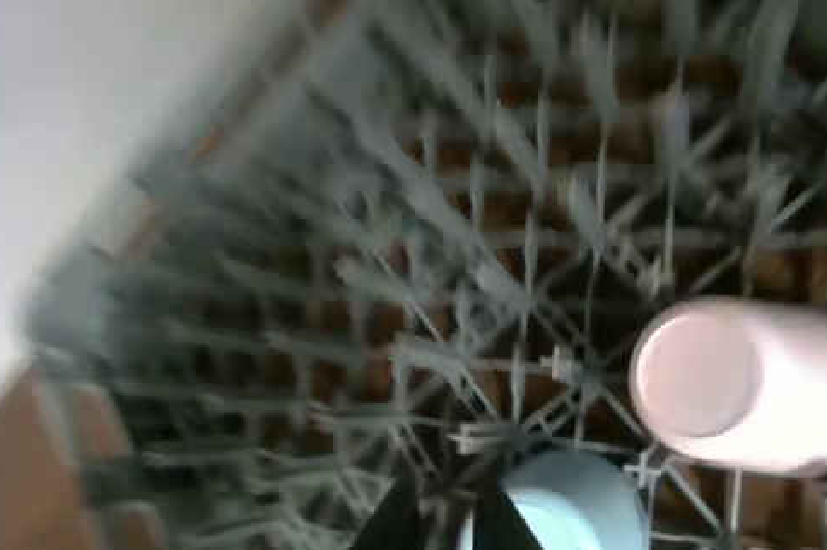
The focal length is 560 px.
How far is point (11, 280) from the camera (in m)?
0.470
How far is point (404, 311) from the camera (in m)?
0.351
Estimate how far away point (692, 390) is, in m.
0.201
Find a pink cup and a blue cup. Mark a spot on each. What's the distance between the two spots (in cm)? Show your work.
Pink cup: pixel (759, 392), depth ≈ 18.5 cm
Blue cup: pixel (580, 520), depth ≈ 20.4 cm
Offset across the image ≈ 7.5 cm
Depth offset = 20.4 - 18.5 = 1.9 cm
Straight-line distance = √(offset across the image² + depth offset²) = √(7.5² + 1.9²) = 7.7 cm
